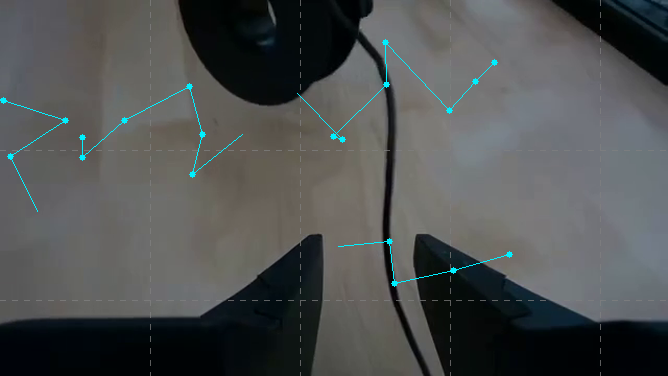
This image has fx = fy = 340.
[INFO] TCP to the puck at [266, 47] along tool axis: 5.0cm
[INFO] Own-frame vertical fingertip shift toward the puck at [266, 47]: up
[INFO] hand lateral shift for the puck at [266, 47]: 3.8cm to the left
